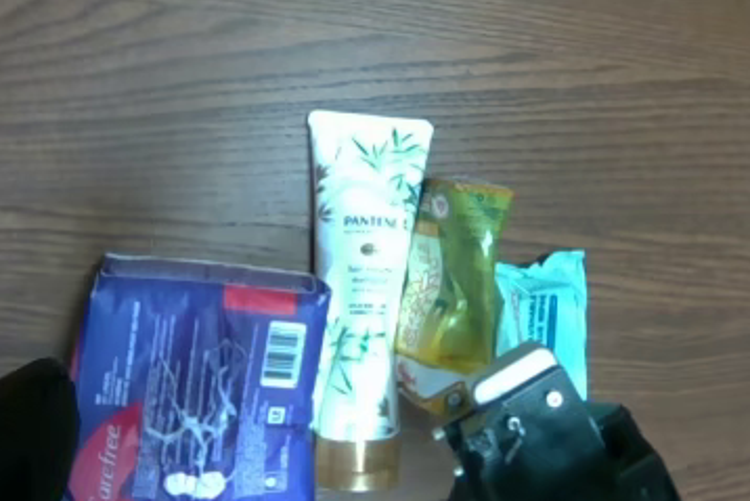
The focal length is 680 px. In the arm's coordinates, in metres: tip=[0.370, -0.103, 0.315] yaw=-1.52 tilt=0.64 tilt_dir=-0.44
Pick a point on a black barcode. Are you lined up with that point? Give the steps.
Black barcode: pixel (285, 340)
Where the gripper would land, going straight down: (242, 271)
Offset right in the picture ≈ 0.021 m
Offset up in the picture ≈ -0.035 m
Picture right, in the arm's axes = (cos(yaw), sin(yaw)) = (cos(-1.52), sin(-1.52)) = (0.051, -0.999)
Picture up, in the arm's axes = (-sin(yaw), cos(yaw)) = (0.999, 0.051)
Move = offset right × picture right + offset up × picture up = 0.021 × (0.051, -0.999) + (-0.035) × (0.999, 0.051) = (-0.034, -0.023) m
New position = tip + move = (0.370, -0.103) + (-0.034, -0.023) = (0.336, -0.126) m
Length of the move = √((-0.034)² + (-0.023)²) = 0.041 m
Lined up (within 0.02 m)? 0.041 ≥ 0.02, so no
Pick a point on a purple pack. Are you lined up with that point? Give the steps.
Purple pack: pixel (197, 353)
Where the gripper would land, going straight down: (242, 271)
Offset right in the picture ≈ -0.022 m
Offset up in the picture ≈ -0.039 m
Picture right, in the arm's axes = (cos(yaw), sin(yaw)) = (cos(-1.52), sin(-1.52)) = (0.051, -0.999)
Picture up, in the arm's axes = (-sin(yaw), cos(yaw)) = (0.999, 0.051)
Move = offset right × picture right + offset up × picture up = -0.022 × (0.051, -0.999) + (-0.039) × (0.999, 0.051) = (-0.040, 0.020) m
New position = tip + move = (0.370, -0.103) + (-0.040, 0.020) = (0.330, -0.083) m
Length of the move = √((-0.040)² + 0.020²) = 0.045 m
Lined up (within 0.02 m)? 0.045 ≥ 0.02, so no
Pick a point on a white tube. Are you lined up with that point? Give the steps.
White tube: pixel (369, 147)
Where the gripper would land, going straight down: (242, 271)
Offset right in the picture ≈ 0.074 m
Offset up in the picture ≈ 0.071 m
Picture right, in the arm's axes = (cos(yaw), sin(yaw)) = (cos(-1.52), sin(-1.52)) = (0.051, -0.999)
Picture up, in the arm's axes = (-sin(yaw), cos(yaw)) = (0.999, 0.051)
Move = offset right × picture right + offset up × picture up = 0.074 × (0.051, -0.999) + 0.071 × (0.999, 0.051) = (0.075, -0.070) m
New position = tip + move = (0.370, -0.103) + (0.075, -0.070) = (0.445, -0.173) m
Length of the move = √(0.075² + (-0.070)²) = 0.103 m
Lined up (within 0.02 m)? 0.103 ≥ 0.02, so no
